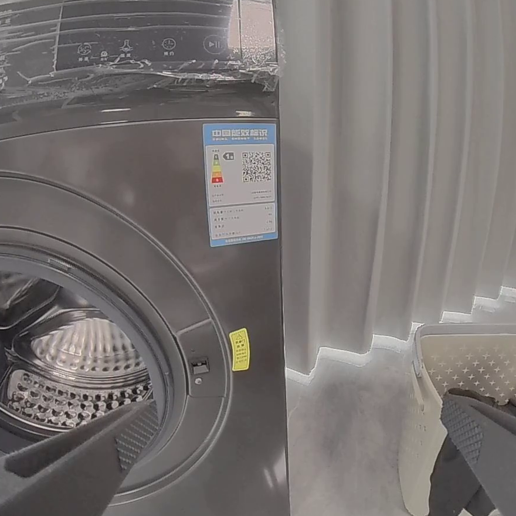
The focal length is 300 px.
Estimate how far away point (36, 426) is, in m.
0.32
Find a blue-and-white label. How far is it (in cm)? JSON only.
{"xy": [240, 166], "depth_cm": 26.2}
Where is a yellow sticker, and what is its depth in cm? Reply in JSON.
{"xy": [240, 342], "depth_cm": 31.6}
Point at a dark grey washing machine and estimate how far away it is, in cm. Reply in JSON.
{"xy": [41, 189], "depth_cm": 20.5}
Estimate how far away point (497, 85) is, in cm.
89.6
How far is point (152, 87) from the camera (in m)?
0.21
